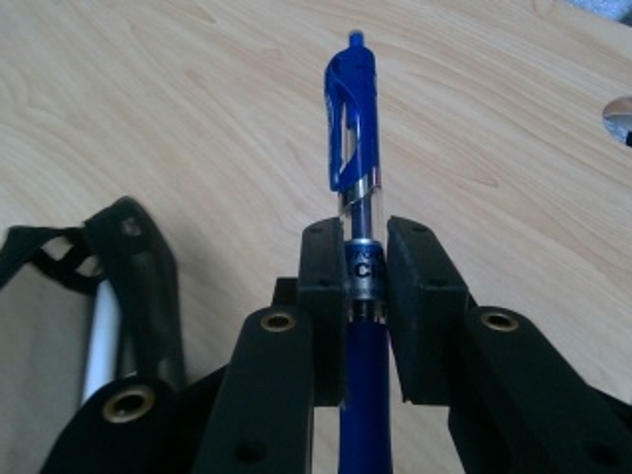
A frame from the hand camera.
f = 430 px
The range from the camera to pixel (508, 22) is 0.333 m.
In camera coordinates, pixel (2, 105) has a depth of 0.341 m.
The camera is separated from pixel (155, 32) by 0.371 m.
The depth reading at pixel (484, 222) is 0.246 m.
